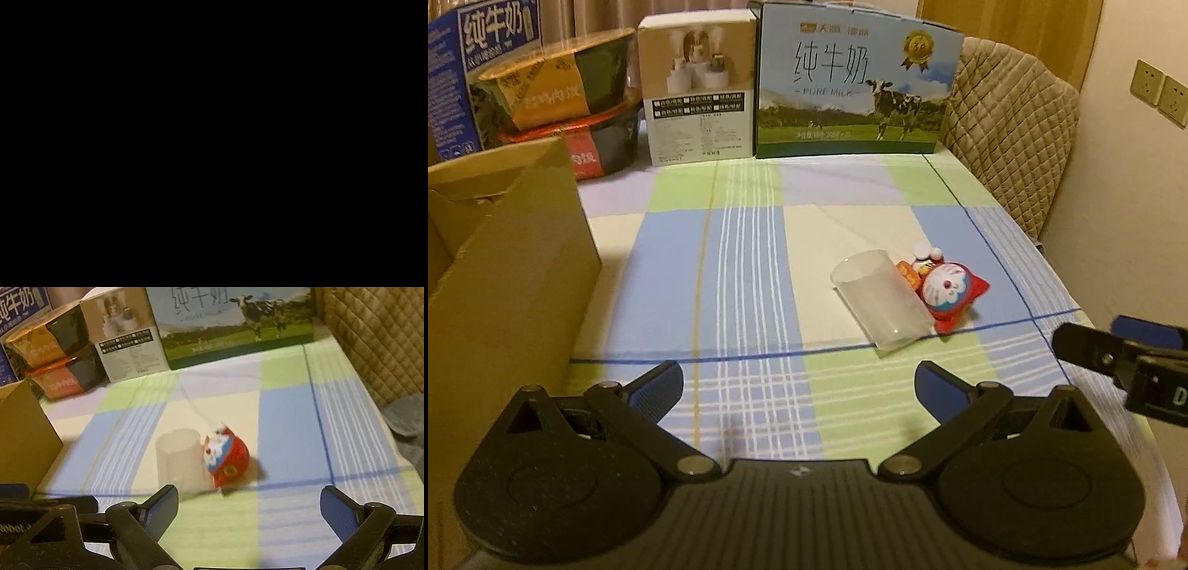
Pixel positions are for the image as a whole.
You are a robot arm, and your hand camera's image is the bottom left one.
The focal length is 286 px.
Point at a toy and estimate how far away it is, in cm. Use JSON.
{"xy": [229, 457], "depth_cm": 26.4}
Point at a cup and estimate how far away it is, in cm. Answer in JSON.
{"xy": [179, 460], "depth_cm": 31.3}
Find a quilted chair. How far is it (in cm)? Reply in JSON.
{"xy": [398, 317], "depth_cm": 54.3}
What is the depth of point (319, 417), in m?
0.35
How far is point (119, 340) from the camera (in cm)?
47.1
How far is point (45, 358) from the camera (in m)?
0.45
